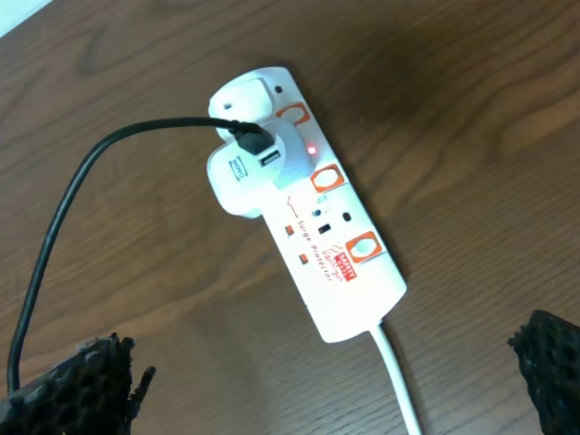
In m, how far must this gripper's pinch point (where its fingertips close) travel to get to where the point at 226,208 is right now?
0.17

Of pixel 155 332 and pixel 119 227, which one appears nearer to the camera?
pixel 155 332

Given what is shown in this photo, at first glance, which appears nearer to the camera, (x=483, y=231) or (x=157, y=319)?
(x=483, y=231)

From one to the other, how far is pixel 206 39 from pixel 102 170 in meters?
0.15

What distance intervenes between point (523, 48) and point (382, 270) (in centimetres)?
18.9

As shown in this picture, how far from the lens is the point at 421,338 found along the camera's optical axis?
10.36 inches

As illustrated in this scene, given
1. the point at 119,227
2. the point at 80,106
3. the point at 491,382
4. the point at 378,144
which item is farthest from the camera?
the point at 80,106

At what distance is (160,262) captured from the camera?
330 millimetres

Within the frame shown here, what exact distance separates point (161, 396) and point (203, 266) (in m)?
0.11

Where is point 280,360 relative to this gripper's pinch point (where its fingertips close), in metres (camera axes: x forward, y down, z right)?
(0.195, 0.071, -0.011)

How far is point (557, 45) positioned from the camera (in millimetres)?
264

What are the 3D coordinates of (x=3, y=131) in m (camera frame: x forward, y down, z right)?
(0.402, -0.086, -0.285)

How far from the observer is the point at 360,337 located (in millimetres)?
275

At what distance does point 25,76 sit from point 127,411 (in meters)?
0.42

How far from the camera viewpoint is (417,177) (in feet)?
0.92

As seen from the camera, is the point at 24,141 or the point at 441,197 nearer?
the point at 441,197

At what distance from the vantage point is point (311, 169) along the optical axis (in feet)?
0.83

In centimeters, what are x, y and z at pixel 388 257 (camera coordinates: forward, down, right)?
(25.9, 2.7, 6.6)

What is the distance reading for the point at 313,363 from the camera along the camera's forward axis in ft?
0.93

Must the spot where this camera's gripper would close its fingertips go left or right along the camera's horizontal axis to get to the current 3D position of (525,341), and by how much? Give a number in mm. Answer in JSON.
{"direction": "right", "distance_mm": 47}

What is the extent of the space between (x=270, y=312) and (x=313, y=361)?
4.8cm

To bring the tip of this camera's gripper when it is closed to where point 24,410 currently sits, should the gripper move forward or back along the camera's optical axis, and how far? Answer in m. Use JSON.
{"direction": "back", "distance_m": 0.028}

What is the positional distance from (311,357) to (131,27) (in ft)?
1.10

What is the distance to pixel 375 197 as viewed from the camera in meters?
0.28

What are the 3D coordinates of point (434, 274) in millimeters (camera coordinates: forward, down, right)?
(266, 40, 100)

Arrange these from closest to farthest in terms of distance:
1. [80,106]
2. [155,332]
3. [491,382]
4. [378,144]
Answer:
[491,382] → [378,144] → [155,332] → [80,106]

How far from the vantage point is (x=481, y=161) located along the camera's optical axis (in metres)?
0.27
